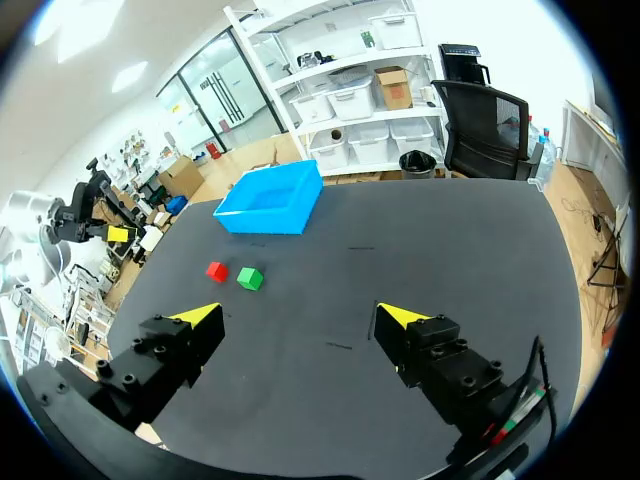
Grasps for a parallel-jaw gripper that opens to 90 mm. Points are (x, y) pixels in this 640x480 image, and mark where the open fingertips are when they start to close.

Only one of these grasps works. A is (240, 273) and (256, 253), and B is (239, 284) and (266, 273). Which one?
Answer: B

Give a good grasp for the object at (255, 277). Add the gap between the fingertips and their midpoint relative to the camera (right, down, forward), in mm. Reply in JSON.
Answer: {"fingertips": [[237, 288], [269, 272]], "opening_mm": 71, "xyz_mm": [-100, 87, 371]}

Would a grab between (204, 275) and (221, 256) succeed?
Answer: No

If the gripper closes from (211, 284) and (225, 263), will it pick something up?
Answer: Yes

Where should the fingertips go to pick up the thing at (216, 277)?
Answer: [[211, 283], [227, 263]]

